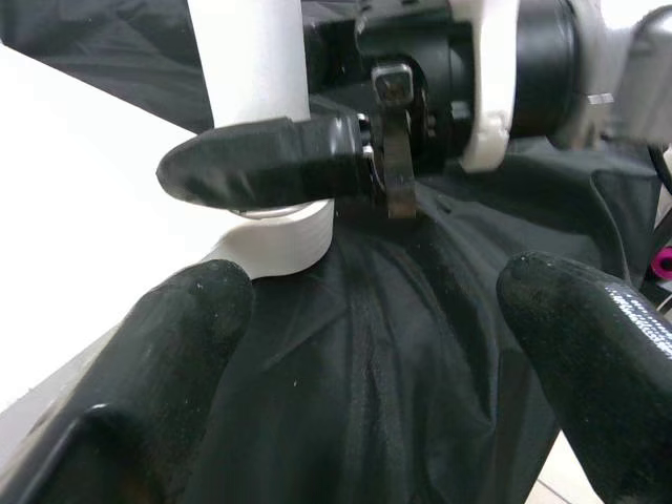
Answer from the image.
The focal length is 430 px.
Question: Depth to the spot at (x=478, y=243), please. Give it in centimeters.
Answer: Approximately 21.9 cm.

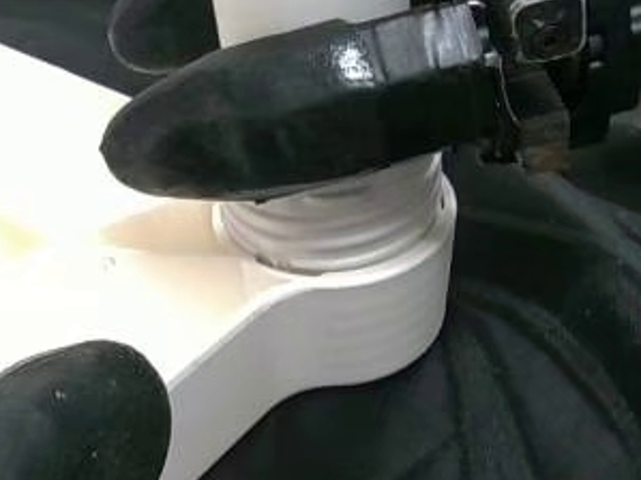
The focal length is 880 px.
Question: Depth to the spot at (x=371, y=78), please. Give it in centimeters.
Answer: Approximately 13.1 cm.

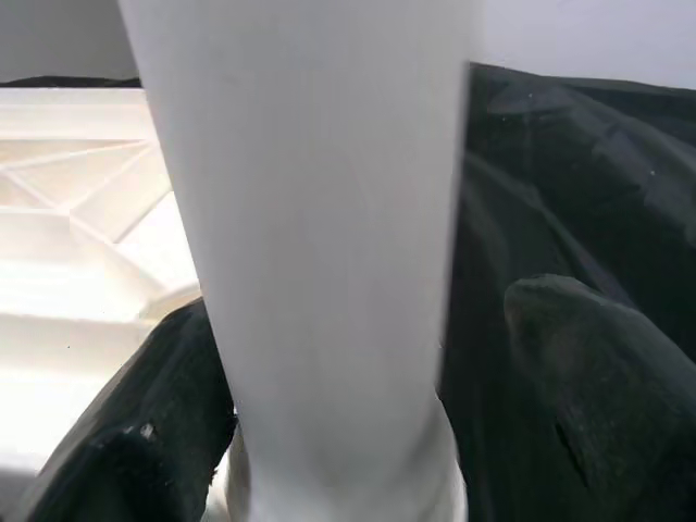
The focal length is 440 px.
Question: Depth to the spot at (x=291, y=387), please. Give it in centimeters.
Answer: Approximately 6.3 cm.

